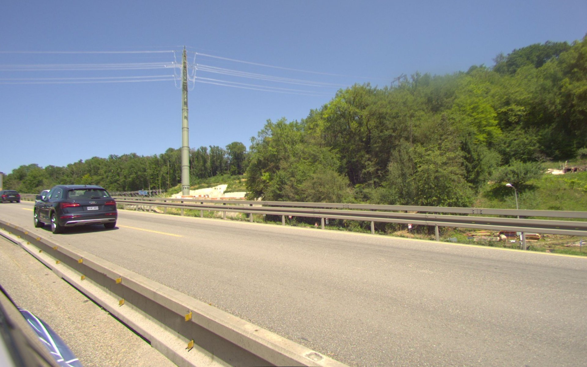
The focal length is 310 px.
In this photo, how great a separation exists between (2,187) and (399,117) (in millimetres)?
63005

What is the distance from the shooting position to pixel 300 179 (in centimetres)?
5398

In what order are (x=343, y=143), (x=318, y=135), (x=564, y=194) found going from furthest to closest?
1. (x=343, y=143)
2. (x=318, y=135)
3. (x=564, y=194)

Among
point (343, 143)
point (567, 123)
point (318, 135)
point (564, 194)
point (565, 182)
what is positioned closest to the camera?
point (564, 194)

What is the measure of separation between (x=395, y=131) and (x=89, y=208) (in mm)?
51582

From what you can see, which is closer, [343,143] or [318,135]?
[318,135]

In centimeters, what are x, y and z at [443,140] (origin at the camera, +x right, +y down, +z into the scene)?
(2248, -589, 4447)

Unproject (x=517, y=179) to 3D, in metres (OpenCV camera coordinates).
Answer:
(31.50, -0.46, 42.13)

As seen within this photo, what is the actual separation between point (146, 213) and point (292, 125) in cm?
5697

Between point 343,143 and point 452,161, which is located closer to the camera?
point 452,161

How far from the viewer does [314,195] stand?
48.6 m

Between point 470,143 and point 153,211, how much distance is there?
147 feet

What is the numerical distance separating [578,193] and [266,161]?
59.4 meters

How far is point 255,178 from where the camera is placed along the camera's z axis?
261 ft

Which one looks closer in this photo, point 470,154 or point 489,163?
point 470,154

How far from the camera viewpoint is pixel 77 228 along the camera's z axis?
9.17m

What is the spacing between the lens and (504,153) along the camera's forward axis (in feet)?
178

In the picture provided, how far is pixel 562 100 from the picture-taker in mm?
48018

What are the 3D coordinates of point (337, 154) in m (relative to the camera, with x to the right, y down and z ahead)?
(10.46, -5.89, 66.20)

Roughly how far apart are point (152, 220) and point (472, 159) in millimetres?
45473

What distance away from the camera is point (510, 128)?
5612cm

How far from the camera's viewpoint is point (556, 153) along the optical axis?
49813 millimetres

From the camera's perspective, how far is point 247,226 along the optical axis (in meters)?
12.0
